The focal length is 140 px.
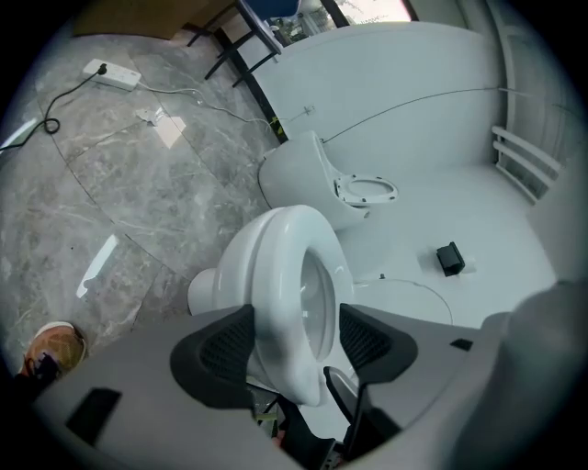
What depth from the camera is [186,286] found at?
1.134ft

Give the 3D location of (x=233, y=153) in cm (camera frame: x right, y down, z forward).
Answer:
(-33.9, -44.2, 64.4)

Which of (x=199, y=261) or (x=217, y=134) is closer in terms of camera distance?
(x=199, y=261)

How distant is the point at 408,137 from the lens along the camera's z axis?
0.979 metres

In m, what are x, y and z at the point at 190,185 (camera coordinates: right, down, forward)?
(-0.387, -0.183, 0.417)

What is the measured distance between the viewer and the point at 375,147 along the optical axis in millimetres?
1148

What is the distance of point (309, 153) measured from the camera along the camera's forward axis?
617 mm

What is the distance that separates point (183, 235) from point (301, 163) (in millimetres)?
595

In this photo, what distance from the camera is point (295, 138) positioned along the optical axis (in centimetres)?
66.5

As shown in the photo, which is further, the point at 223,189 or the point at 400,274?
the point at 400,274

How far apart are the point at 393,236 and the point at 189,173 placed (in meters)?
1.250

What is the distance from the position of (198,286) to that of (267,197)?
634mm

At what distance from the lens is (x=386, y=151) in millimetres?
1145

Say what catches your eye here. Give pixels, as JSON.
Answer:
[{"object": "seat", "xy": [275, 276]}]

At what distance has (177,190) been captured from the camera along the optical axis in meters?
0.371

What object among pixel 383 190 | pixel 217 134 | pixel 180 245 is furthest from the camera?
pixel 383 190

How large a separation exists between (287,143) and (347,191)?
475 millimetres

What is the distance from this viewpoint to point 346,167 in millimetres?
1370
